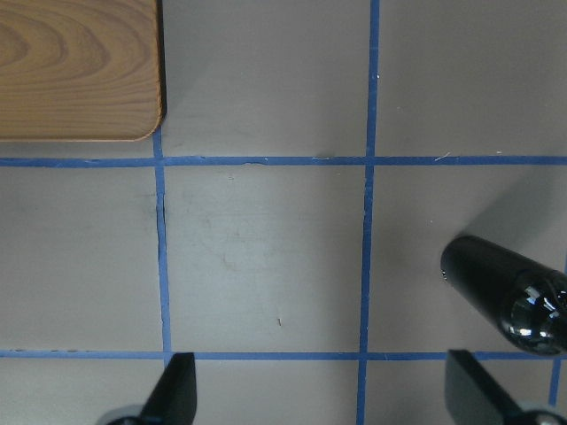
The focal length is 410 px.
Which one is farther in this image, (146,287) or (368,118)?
(146,287)

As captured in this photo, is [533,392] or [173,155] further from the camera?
[533,392]

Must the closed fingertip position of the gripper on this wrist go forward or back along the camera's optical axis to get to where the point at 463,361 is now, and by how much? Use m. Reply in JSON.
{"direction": "back", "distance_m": 0.027}

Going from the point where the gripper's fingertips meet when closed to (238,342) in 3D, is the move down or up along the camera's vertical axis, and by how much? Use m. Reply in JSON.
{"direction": "down", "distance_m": 0.102}

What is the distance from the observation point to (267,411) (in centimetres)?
51.9

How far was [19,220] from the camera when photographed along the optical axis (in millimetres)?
482

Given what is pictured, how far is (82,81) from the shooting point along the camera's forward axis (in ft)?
1.483

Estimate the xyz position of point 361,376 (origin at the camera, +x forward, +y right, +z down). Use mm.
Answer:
(510, 92, 206)

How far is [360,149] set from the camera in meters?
0.465

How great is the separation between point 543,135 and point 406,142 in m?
0.155

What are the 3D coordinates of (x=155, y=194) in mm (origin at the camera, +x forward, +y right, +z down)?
(476, -153, -20)

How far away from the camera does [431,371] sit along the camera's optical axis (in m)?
0.509

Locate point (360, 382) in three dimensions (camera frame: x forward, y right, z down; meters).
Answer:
(0.512, 0.091, 0.214)

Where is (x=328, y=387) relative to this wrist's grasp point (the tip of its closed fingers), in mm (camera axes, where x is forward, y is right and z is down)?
(352, 39, 161)

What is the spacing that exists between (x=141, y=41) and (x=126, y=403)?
438 millimetres

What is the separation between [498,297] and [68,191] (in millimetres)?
463

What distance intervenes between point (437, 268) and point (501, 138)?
166 mm

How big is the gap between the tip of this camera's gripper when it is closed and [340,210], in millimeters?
326

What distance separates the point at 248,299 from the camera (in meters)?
0.495

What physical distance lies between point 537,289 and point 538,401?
0.284m

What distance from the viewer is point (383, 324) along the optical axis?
1.638 feet

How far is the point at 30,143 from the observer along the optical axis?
0.467 meters

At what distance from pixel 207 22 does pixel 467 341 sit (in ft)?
1.577

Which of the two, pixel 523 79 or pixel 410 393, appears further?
pixel 410 393

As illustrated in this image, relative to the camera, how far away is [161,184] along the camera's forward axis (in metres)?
0.474
